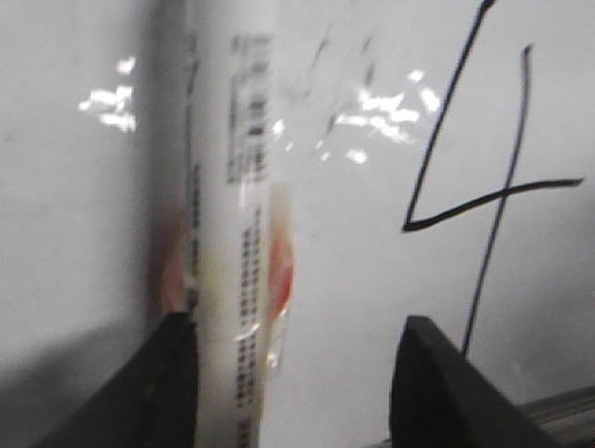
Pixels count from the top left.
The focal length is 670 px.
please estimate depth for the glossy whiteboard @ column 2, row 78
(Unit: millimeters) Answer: 118 mm.
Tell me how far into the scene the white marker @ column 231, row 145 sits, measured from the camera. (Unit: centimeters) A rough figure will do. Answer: 12 cm.
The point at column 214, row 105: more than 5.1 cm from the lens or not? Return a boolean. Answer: True
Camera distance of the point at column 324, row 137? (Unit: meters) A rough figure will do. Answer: 0.16 m.
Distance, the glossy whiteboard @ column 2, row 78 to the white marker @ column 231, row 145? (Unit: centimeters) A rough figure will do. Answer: 4 cm.
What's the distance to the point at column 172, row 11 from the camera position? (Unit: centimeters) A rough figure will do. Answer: 13 cm.
